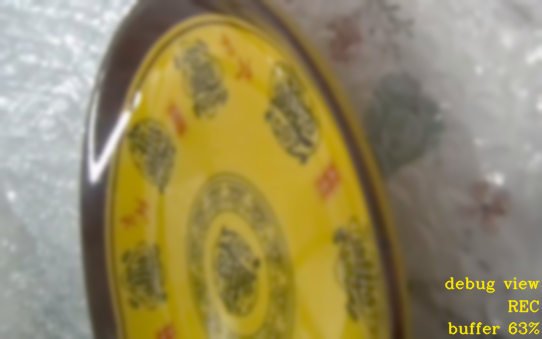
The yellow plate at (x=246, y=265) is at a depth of 5.7 in.
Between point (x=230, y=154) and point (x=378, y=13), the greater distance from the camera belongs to point (x=230, y=154).
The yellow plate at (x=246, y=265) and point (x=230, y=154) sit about 1.2 in from each other.
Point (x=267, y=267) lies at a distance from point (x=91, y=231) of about 3.4 in.
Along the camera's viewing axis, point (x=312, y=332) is 4.9 in out.
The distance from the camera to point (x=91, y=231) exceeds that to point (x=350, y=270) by 3.4 in.
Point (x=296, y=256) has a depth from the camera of 5.0 in.
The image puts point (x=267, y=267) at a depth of 5.4 in.
